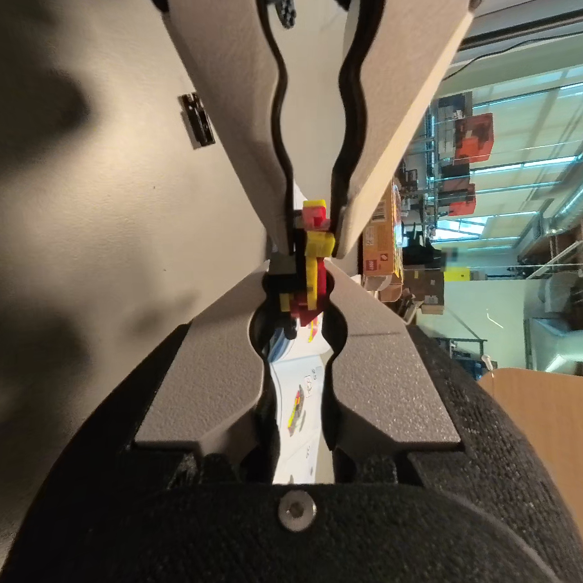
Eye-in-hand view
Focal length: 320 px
(1) How far off is point column 354, row 219 from whoever took this picture?
(A) 0.09 m
(B) 0.16 m
(C) 0.03 m
(D) 0.05 m
Solution: A
(2) Which object, point column 415, row 170 or point column 130, row 280, has more distance to the camera?
(A) point column 130, row 280
(B) point column 415, row 170
Solution: B
(3) Can you tell how far point column 265, row 58 is from the camera?
(A) 0.10 m
(B) 0.07 m
(C) 0.05 m
(D) 0.13 m
Solution: B
(4) What's the depth to point column 578, row 64?
(A) 5.00 m
(B) 2.58 m
Solution: B
(5) Please determine how far apart point column 415, row 170 and point column 211, row 171 are.
(A) 4.77 m
(B) 7.21 m
Solution: A
